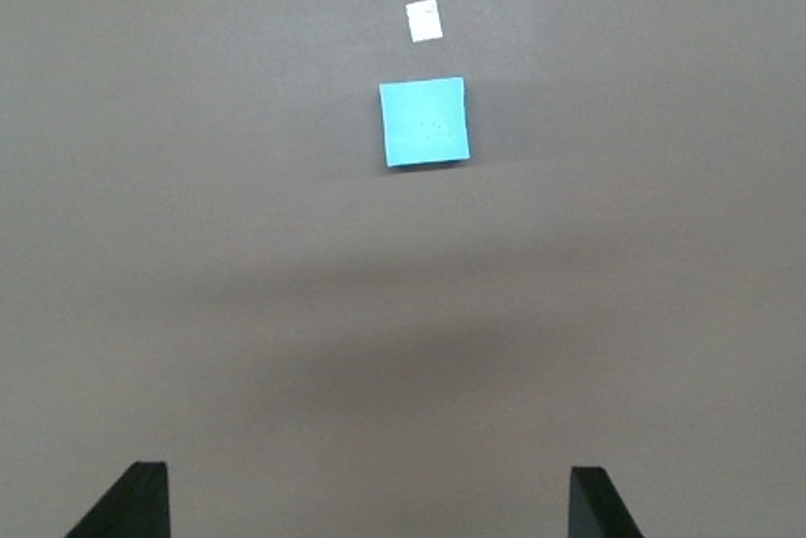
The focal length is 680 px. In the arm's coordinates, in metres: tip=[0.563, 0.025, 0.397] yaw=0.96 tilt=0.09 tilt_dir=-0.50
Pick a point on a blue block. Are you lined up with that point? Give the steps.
Blue block: pixel (422, 113)
Spot straight below the gripper: (397, 213)
Offset right in the image ≈ 0.021 m
Offset up in the image ≈ 0.081 m
Image right, in the arm's axes = (cos(yaw), sin(yaw)) = (cos(0.96), sin(0.96)) = (0.574, 0.819)
Image up, in the arm's axes = (-sin(yaw), cos(yaw)) = (-0.819, 0.574)
Move = offset right · image right + offset up · image up = 0.021 · (0.574, 0.819) + 0.081 · (-0.819, 0.574) = (-0.054, 0.064) m
Goal = tip + move = (0.563, 0.025) + (-0.054, 0.064) = (0.509, 0.089) m
Length of the move = √((-0.054)² + 0.064²) = 0.084 m
Lined up (within 0.02 m)? 0.084 ≥ 0.02, so no
